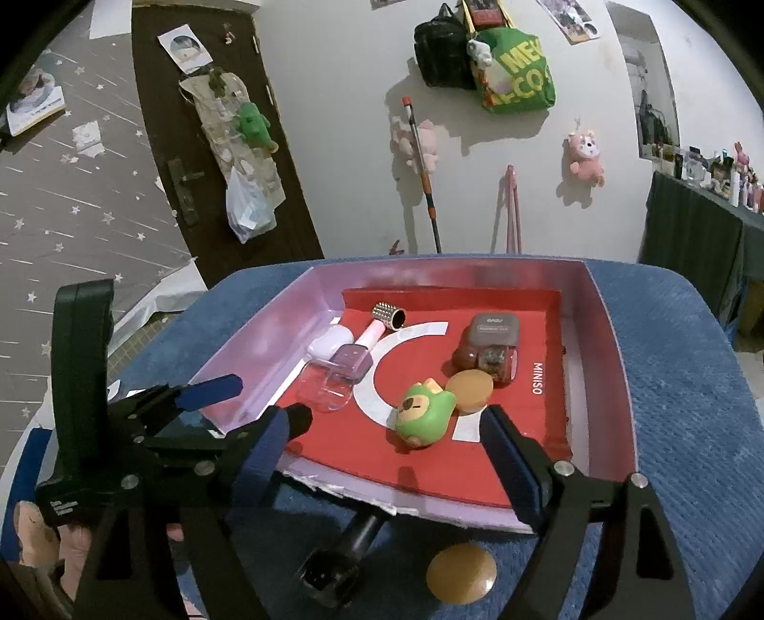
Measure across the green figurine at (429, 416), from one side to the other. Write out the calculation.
Actual size ≈ 3.5 cm
Edge pixels: (402, 403), (448, 425)
Size in pixels = √((448 − 402)² + (425 − 403)²) = 51 px
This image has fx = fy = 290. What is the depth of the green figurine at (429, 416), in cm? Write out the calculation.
Distance from the camera = focal length × actual size / size in pixels = 290 × 3.5 / 51 = 19.9 cm
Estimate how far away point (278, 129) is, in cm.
117.7
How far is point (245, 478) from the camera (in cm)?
7.4
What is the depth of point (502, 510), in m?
0.146
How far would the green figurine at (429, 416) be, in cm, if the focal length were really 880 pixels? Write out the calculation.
Distance from the camera = focal length × actual size / size in pixels = 880 × 3.5 / 51 = 60.4 cm
